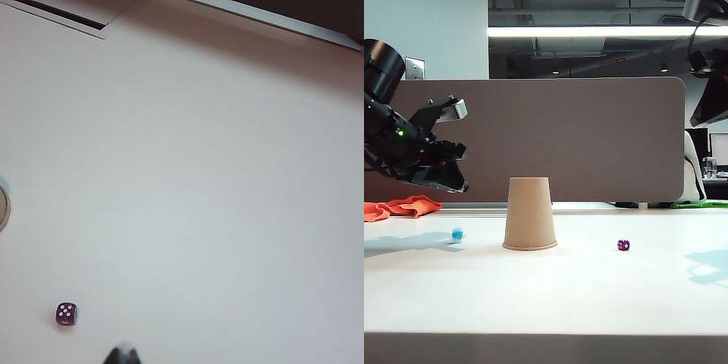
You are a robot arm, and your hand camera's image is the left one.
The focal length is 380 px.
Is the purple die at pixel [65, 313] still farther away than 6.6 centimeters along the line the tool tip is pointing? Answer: yes
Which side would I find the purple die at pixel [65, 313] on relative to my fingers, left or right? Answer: left
